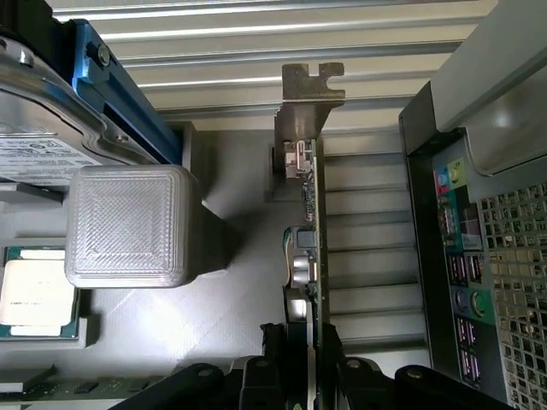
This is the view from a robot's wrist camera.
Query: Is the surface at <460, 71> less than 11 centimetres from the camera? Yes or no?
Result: No.
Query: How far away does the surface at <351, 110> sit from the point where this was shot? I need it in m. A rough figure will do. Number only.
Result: 0.23
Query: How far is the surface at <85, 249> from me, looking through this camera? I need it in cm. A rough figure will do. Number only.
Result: 7
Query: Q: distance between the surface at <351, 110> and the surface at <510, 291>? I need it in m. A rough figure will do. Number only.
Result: 0.15
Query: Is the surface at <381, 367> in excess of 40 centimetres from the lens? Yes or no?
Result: No.
